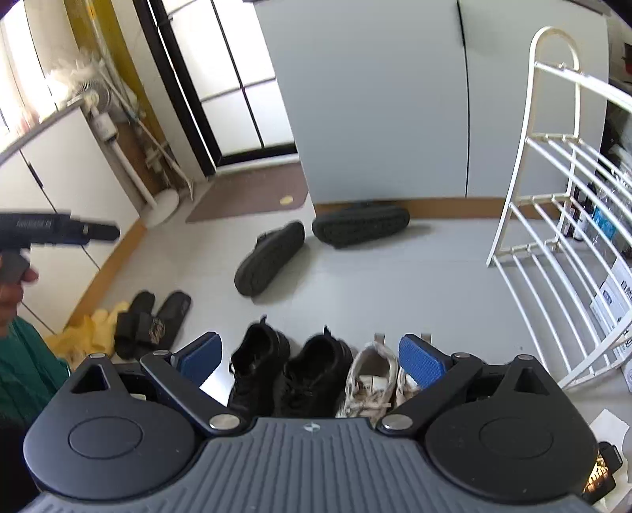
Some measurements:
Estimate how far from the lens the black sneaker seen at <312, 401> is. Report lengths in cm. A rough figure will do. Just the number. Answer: 51
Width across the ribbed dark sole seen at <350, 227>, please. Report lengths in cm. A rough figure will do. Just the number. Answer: 11
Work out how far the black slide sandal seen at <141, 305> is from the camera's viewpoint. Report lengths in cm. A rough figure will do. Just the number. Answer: 90
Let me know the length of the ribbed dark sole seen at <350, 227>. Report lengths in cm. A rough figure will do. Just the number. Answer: 29
